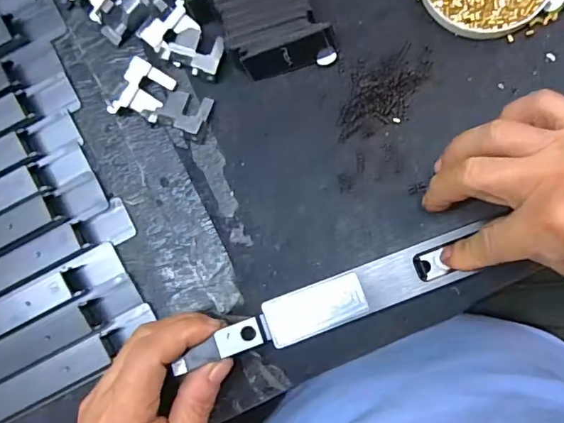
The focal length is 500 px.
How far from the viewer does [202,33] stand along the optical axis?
12.22 inches

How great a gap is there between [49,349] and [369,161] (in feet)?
0.689

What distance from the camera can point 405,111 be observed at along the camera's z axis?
0.934 ft

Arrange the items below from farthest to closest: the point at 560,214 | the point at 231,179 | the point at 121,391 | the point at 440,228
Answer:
the point at 231,179 → the point at 440,228 → the point at 121,391 → the point at 560,214

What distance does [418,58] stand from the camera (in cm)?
28.7

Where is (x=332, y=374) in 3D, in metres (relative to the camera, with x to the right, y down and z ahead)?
(0.035, 0.109, 0.332)

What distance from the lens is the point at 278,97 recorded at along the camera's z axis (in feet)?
0.990

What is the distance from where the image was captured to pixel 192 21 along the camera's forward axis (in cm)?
30.6

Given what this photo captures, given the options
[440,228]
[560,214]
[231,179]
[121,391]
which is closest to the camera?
[560,214]

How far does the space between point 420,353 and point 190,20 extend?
0.829 feet

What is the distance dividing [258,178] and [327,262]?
0.064 metres

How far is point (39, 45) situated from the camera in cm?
32.3

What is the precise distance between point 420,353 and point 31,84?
29.4cm

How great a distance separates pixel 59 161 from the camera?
0.314m

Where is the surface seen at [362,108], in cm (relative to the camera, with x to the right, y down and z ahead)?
(4.8, -5.9, 28.5)

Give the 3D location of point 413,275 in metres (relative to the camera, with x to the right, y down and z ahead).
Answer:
(0.070, 0.034, 0.258)

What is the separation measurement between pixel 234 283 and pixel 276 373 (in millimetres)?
56

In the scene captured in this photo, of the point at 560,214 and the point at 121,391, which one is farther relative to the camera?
the point at 121,391

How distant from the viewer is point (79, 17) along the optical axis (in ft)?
1.071

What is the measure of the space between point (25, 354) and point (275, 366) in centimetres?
14.2

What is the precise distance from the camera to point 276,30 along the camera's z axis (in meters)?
0.284
